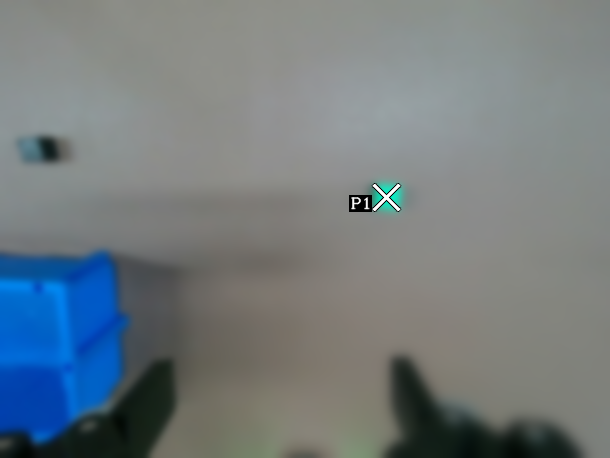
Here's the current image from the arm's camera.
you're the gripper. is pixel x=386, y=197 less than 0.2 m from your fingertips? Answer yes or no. No.
